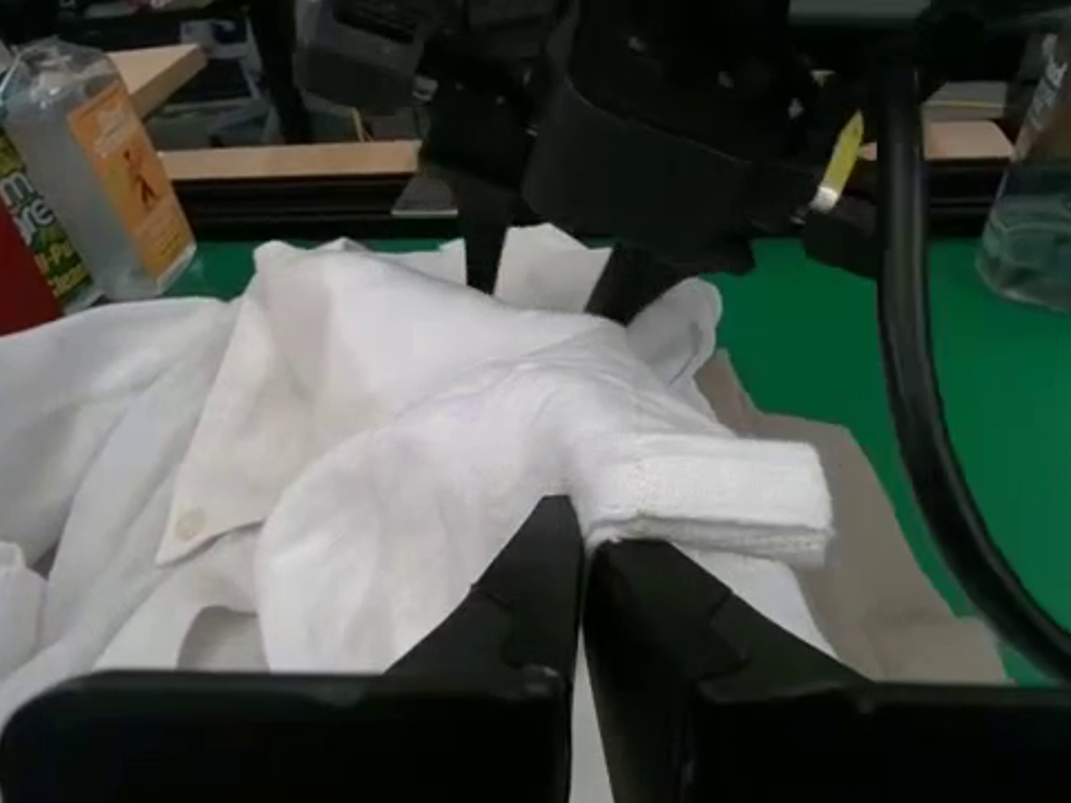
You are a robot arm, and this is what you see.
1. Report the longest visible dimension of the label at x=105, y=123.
The longest visible dimension of the label at x=105, y=123 is 11.4 centimetres.
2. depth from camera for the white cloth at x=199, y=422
The white cloth at x=199, y=422 appears at a camera distance of 24.3 centimetres.
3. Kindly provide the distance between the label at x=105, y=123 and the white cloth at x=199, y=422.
The label at x=105, y=123 and the white cloth at x=199, y=422 are 30.1 centimetres apart.
